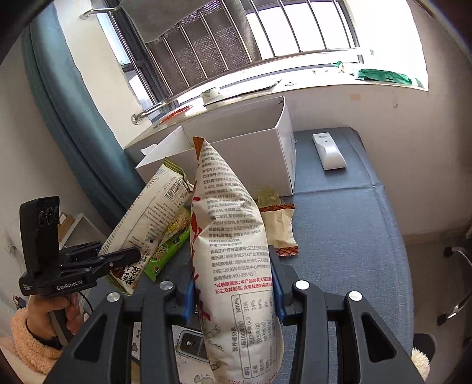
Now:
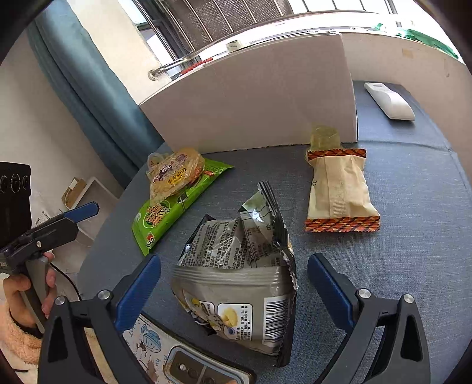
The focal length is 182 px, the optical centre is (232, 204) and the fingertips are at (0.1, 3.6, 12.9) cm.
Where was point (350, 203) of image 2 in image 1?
[277, 240]
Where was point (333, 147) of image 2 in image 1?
[272, 204]
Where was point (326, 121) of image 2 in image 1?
[269, 185]
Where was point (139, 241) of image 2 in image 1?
[147, 271]
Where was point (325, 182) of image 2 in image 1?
[264, 228]
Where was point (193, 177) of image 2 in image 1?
[183, 227]
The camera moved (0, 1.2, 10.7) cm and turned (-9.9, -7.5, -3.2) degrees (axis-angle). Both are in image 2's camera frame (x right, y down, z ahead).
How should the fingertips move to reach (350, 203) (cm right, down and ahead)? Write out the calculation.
Match in image 1: (277, 240)
Lens distortion: too large to triangulate
Estimated depth ≈ 11.1 cm
Right of the camera ≈ 8.5 cm
Down from the camera ≈ -0.1 cm
From the fingertips = (right, down, depth) − fingertips = (8.5, -0.1, 11.1) − (0.1, 3.6, 12.9) = (8.4, -3.7, -1.8) cm
Would the fingertips close on that exact spot? no
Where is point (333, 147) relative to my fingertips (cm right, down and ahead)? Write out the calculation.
Match in image 1: (272, 204)
Lens distortion: too large to triangulate
Estimated depth ≈ 15.0 cm
Right of the camera ≈ 9.7 cm
Down from the camera ≈ -5.5 cm
From the fingertips = (right, down, depth) − fingertips = (9.7, -5.5, 15.0) − (0.1, 3.6, 12.9) = (9.6, -9.1, 2.1) cm
Would the fingertips close on that exact spot? no
